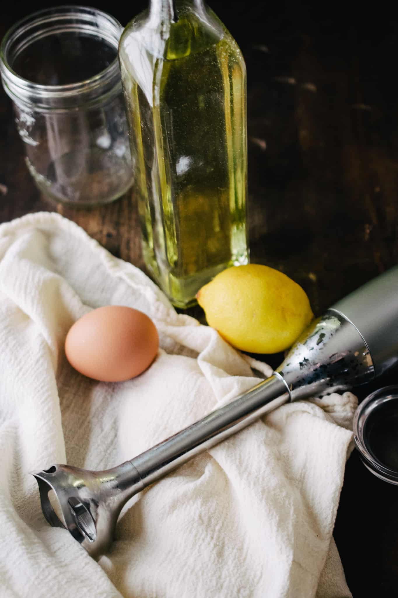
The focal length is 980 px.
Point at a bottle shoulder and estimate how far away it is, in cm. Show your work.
Location: (175, 36)
Opposite edges: (120, 40), (229, 33)
Size in the image = √((229 - 120)² + (40 - 33)²) = 109 px
Actual size ≈ 6.5 cm
Depth = focal length · actual size / size in the image = 980 · 6.5 / 109 = 58.4 cm
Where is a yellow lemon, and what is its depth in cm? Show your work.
Location: (256, 308)
Opposite edges: (199, 292), (308, 322)
Size in the image = √((308 - 199)² + (322 - 292)²) = 113 px
Actual size ≈ 7.2 cm
Depth = focal length · actual size / size in the image = 980 · 7.2 / 113 = 62.4 cm
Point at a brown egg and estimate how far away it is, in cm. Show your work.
Location: (111, 343)
Opposite edges: (65, 350), (158, 337)
Size in the image = √((158 - 65)² + (350 - 337)²) = 94 px
Actual size ≈ 5.9 cm
Depth = focal length · actual size / size in the image = 980 · 5.9 / 94 = 61.5 cm
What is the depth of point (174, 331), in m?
0.650
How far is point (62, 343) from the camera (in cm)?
64.6
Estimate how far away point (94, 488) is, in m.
0.555
